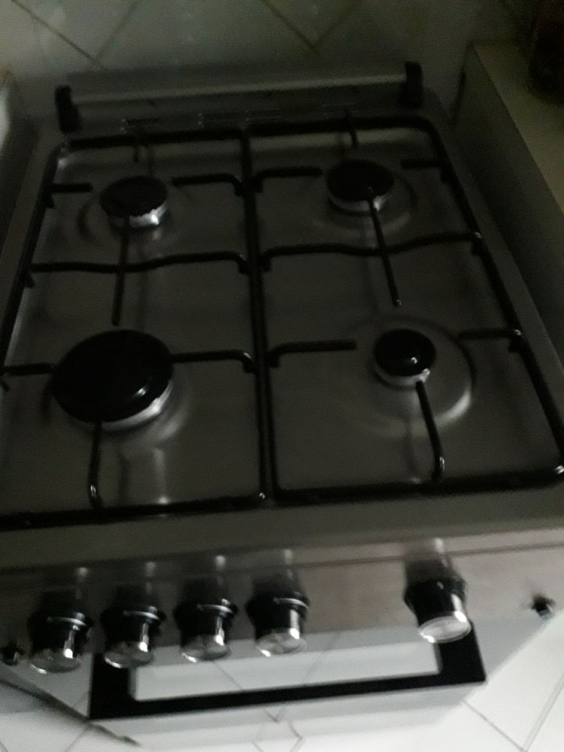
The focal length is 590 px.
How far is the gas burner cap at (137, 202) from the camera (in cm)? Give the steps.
Edges: (99, 201), (168, 201)
Real size ≈ 7.2 cm
Size in the image = 168 - 99 = 69 px
Depth = focal length · real size / size in the image = 590 · 7.2 / 69 = 61.6 cm
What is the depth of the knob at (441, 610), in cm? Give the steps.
Edges: (404, 600), (465, 600)
Real size ≈ 4.7 cm
Size in the image = 465 - 404 = 61 px
Depth = focal length · real size / size in the image = 590 · 4.7 / 61 = 45.5 cm
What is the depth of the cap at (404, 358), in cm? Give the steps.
Edges: (372, 357), (436, 357)
Real size ≈ 5.3 cm
Size in the image = 436 - 372 = 64 px
Depth = focal length · real size / size in the image = 590 · 5.3 / 64 = 48.9 cm
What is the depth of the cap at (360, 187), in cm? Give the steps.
Edges: (326, 186), (393, 186)
Real size ≈ 7.2 cm
Size in the image = 393 - 326 = 67 px
Depth = focal length · real size / size in the image = 590 · 7.2 / 67 = 63.4 cm
